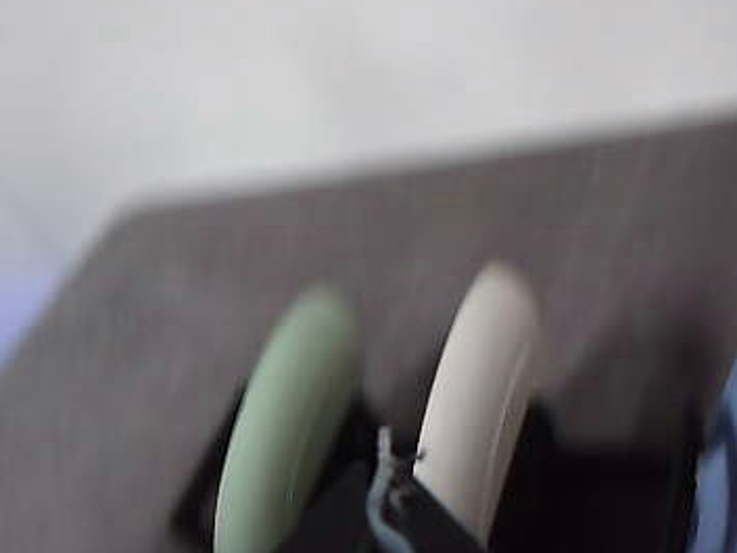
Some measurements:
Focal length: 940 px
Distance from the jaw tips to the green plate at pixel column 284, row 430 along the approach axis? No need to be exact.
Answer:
352 millimeters
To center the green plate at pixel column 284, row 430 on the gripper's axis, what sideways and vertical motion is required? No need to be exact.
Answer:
left by 54 millimeters, down by 184 millimeters
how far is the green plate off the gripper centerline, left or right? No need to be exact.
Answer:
left by 54 millimeters
